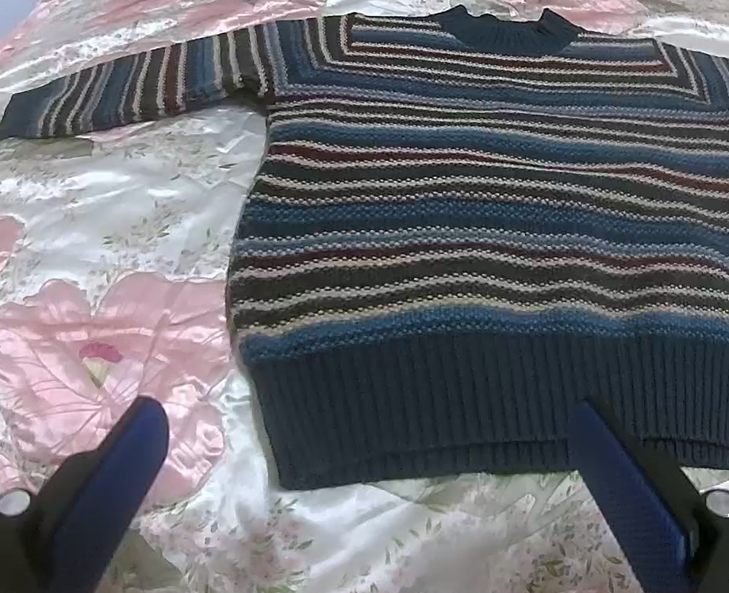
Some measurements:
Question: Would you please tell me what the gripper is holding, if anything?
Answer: The gripper doesn't appear to be holding anything.

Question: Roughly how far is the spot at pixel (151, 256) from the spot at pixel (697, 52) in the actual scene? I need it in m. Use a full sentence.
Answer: In the real scene, the spot at pixel (151, 256) and the spot at pixel (697, 52) are separated by 0.695 m, point to point.

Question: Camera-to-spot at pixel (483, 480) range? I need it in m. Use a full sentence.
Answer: Looking through the camera, the spot at pixel (483, 480) is about 0.273 m away.

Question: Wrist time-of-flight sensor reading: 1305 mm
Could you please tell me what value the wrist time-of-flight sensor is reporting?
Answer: 1305 mm

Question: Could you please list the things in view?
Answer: Striped sweater, floral fabric, two gripper fingers

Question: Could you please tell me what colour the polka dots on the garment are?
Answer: The garment doesn't have polka dots; it has stripes.

